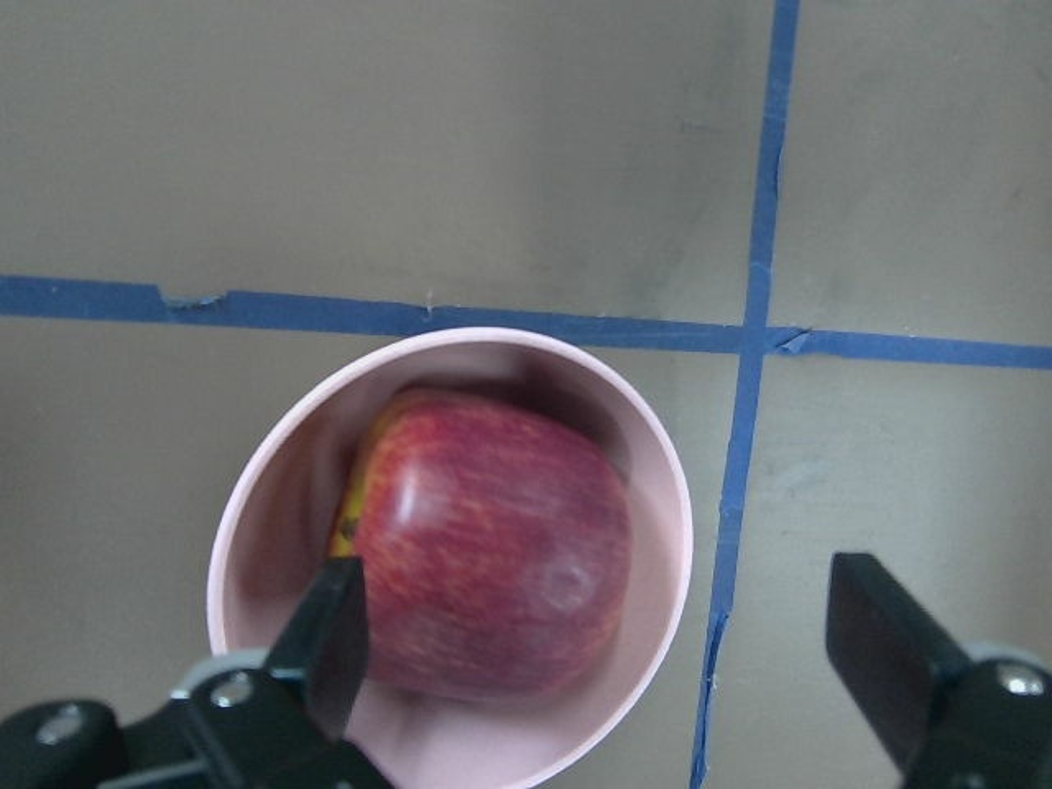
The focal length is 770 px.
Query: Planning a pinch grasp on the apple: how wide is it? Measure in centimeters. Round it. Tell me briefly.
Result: About 7 centimetres across.
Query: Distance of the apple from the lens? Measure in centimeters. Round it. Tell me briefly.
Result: Depth: 18 centimetres.
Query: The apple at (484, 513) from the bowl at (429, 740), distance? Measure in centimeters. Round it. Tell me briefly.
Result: Around 7 centimetres, point to point.
